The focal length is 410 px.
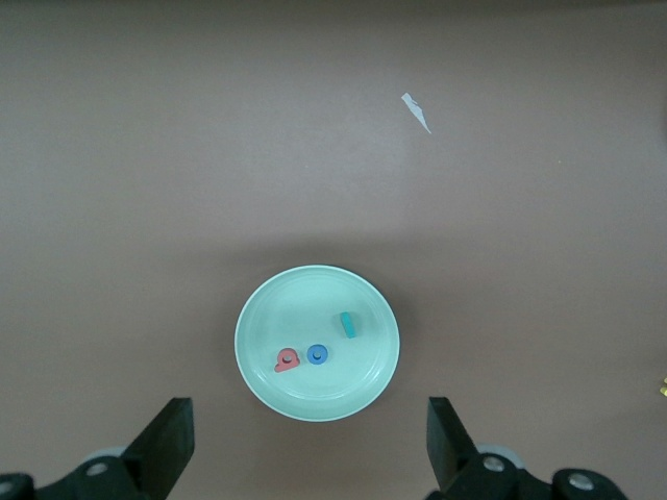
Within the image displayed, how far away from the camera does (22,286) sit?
1.630 ft

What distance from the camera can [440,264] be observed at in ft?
1.634

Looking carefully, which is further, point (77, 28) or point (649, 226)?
point (649, 226)

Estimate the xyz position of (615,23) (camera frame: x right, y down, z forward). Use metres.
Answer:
(0.317, -0.263, 0.456)

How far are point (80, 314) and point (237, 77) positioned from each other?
349mm

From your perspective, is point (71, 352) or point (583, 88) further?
point (71, 352)

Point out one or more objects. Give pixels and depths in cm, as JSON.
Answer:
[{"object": "green plate", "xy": [261, 314], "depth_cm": 49.6}]

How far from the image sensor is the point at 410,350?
0.515m

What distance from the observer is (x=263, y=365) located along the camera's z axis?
0.508m

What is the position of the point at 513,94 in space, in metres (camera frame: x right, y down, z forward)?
(0.206, -0.187, 0.467)

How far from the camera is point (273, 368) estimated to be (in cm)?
51.0

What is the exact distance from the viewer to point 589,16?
0.455 m

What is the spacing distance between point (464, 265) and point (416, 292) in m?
0.068

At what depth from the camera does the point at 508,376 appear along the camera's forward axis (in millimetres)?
521

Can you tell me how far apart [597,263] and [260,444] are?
0.491 m

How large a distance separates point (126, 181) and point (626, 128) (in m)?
0.597

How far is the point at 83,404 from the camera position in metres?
0.522

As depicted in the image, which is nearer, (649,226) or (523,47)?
(523,47)
